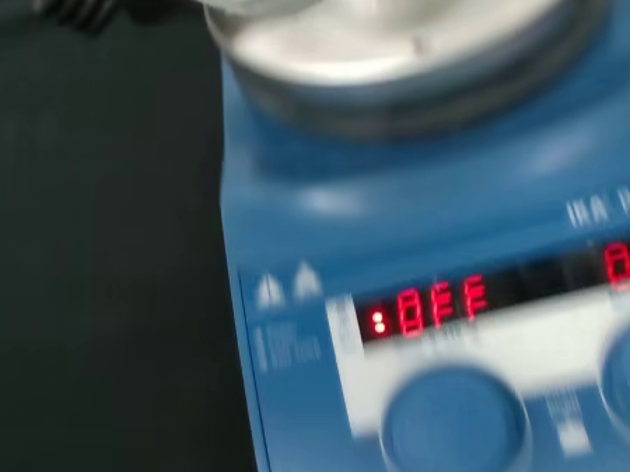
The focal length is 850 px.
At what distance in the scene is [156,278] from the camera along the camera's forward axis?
1.256 ft

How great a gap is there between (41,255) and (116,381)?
9.1 cm

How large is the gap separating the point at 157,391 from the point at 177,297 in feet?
0.148

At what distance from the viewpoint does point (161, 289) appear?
378 mm

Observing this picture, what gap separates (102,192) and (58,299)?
0.206 ft

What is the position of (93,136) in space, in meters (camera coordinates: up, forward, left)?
(0.053, 0.456, 0.117)

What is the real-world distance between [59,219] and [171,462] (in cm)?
15.4

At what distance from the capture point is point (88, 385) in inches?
14.00

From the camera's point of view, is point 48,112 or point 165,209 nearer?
point 165,209

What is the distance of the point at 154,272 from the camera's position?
0.385 meters

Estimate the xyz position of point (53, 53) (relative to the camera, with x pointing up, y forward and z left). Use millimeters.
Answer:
(108, 513, 154)

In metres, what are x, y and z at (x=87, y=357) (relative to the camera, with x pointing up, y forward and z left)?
(-0.051, 0.365, 0.095)

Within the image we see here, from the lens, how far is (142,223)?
0.406 meters

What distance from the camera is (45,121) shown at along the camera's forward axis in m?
0.474

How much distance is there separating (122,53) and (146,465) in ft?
0.852

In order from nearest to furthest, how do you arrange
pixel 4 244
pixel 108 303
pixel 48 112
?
pixel 108 303
pixel 4 244
pixel 48 112

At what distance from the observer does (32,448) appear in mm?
343

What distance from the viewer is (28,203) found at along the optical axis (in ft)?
1.431

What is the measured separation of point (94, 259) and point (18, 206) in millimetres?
65

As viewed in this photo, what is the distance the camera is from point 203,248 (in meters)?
0.386

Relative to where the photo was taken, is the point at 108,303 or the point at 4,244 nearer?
the point at 108,303

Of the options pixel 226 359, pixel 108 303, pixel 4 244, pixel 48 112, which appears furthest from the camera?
pixel 48 112
